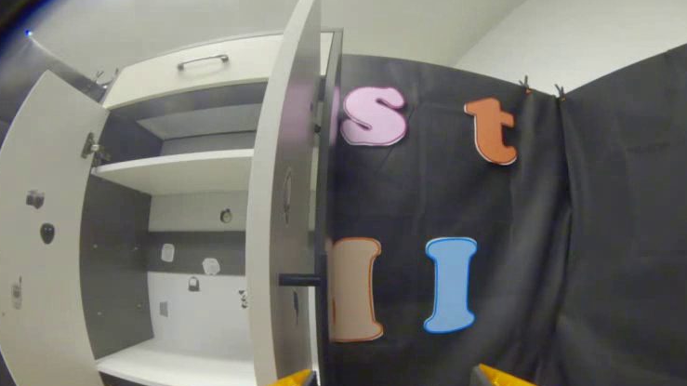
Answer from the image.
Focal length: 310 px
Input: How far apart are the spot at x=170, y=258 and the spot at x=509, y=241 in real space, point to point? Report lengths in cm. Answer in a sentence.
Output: It's about 102.4 cm.
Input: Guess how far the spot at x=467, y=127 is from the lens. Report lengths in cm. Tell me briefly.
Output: 89.8 cm from the camera.
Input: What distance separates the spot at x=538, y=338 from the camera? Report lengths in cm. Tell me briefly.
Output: Maybe 69.8 cm.
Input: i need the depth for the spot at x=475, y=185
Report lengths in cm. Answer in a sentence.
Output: It's roughly 84.5 cm from the lens.
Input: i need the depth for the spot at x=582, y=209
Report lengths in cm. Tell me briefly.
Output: Maybe 71.3 cm.
